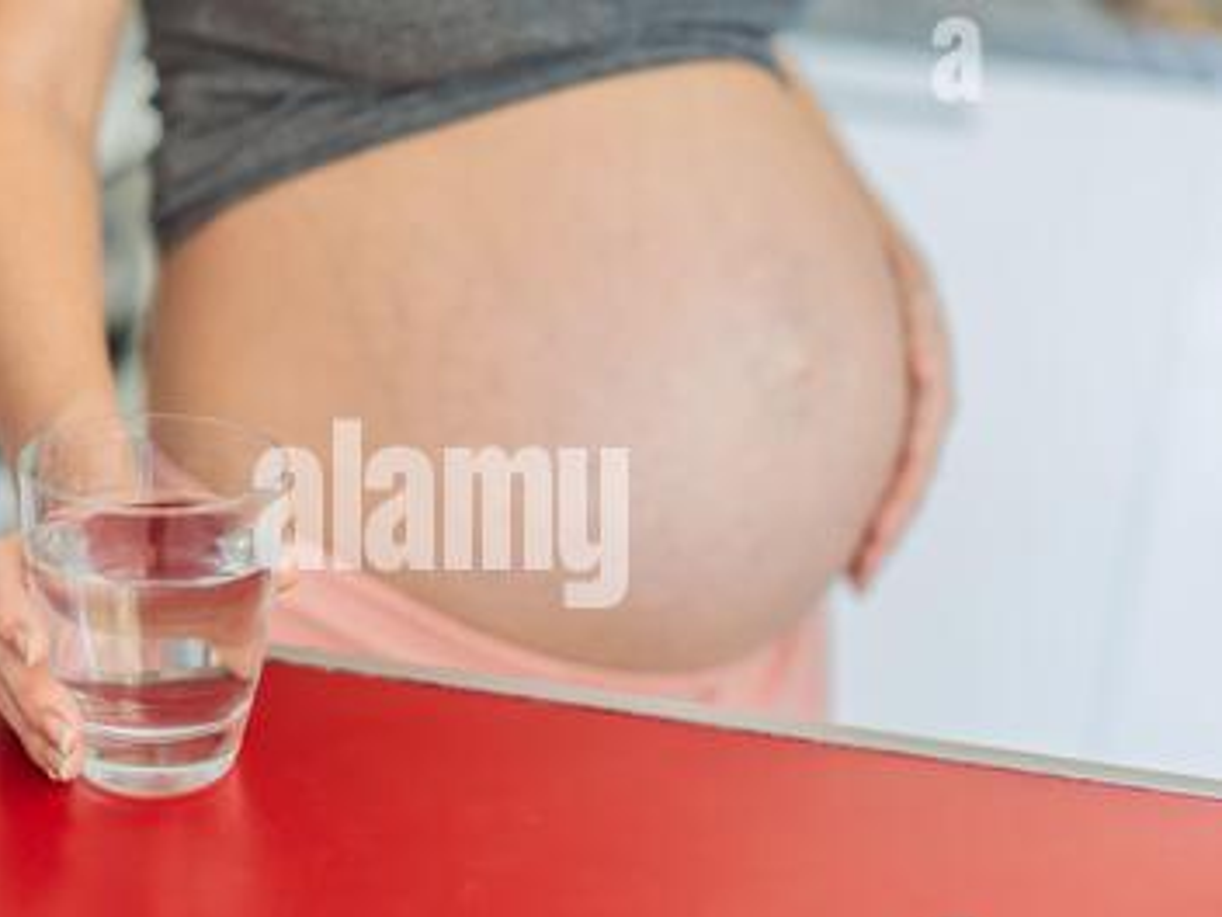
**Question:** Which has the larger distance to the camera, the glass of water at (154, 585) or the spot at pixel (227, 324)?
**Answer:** the spot at pixel (227, 324)

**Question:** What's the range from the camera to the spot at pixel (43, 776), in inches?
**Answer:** Around 44.7 in.

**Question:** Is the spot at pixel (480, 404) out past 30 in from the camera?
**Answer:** Yes.

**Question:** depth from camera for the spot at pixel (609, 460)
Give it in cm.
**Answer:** 141.4 cm, roughly.

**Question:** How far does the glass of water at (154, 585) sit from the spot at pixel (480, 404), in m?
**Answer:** About 0.315 m, straight-line.

